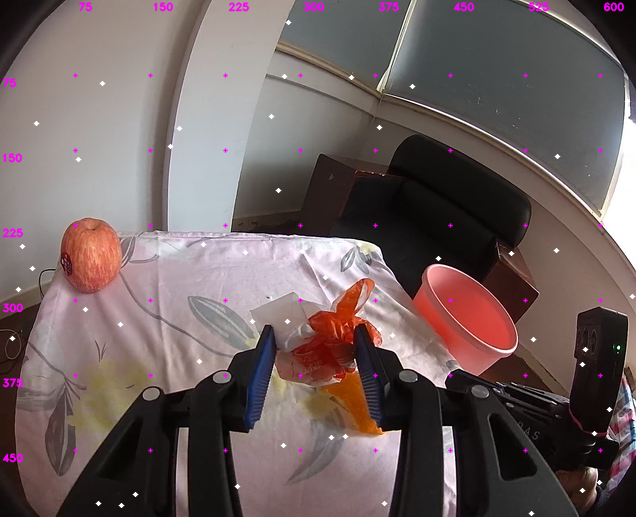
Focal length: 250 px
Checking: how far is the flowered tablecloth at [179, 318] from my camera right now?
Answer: 21.9 cm
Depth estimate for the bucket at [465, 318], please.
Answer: 45.4 cm
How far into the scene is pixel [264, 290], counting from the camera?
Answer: 29.4 cm
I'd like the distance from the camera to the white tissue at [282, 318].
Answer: 12.2 cm
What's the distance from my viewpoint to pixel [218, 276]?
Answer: 28.4 cm
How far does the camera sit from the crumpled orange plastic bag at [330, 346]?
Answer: 11.5 cm
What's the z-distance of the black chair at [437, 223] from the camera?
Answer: 104.7 cm
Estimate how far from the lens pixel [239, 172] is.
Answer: 80.8 cm
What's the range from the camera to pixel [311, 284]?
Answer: 32.9 cm
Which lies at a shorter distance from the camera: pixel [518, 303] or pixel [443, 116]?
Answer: Pixel [518, 303]
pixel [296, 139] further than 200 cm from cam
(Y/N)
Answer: N
